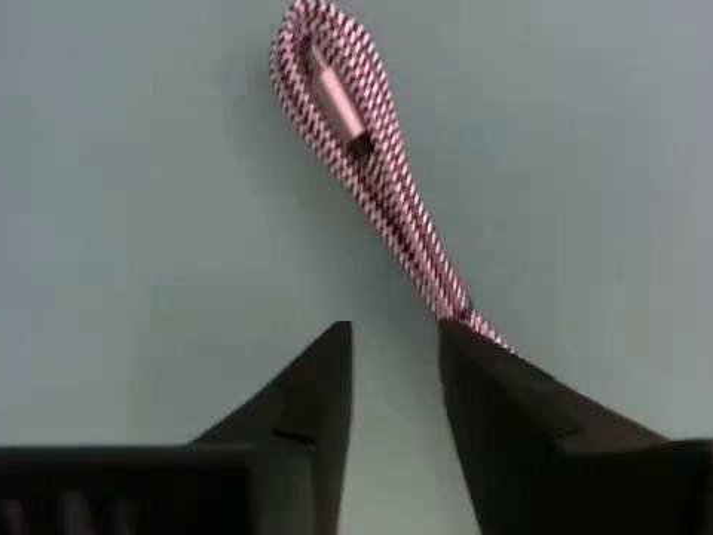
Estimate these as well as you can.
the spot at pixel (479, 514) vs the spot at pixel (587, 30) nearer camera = The spot at pixel (479, 514).
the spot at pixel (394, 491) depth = 5.7 in.
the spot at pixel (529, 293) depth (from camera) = 5.6 in.
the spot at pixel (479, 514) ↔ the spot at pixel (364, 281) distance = 2.8 in.
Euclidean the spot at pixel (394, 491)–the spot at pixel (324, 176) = 3.8 in.
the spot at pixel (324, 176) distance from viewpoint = 5.5 in.
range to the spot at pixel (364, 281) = 5.5 in.
